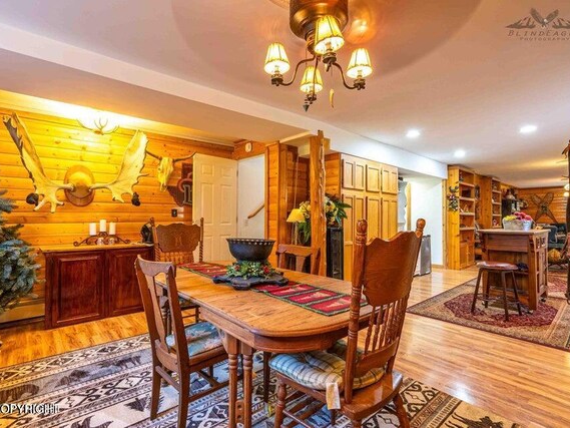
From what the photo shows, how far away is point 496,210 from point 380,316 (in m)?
10.2

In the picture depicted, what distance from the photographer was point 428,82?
283 cm

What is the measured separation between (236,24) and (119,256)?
2.91 m

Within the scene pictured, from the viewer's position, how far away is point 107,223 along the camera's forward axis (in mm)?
3809

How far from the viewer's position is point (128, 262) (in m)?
3.60

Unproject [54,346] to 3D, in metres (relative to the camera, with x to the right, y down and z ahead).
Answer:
(-2.13, 1.22, 2.67)

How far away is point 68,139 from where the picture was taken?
355cm

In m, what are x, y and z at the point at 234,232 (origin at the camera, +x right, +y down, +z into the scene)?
(-0.83, 0.30, 4.89)

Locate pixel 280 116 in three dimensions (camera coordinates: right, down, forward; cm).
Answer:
(-5, -114, 349)

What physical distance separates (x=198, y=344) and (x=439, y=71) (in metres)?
2.82

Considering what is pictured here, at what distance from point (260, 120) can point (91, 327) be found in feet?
9.58

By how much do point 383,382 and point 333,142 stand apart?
338 cm

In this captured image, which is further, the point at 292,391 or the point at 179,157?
the point at 179,157

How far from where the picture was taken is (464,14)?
1884 millimetres

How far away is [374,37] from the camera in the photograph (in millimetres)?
2077

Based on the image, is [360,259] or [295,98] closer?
[360,259]

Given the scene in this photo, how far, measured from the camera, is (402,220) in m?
6.49

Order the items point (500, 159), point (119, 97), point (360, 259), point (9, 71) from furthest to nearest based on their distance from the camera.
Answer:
point (500, 159), point (119, 97), point (9, 71), point (360, 259)

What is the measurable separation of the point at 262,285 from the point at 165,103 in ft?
6.60

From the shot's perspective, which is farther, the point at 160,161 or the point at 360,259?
the point at 160,161

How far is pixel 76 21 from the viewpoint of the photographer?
185 centimetres

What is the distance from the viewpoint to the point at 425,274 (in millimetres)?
6371

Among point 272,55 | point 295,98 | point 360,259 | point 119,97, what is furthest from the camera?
point 295,98
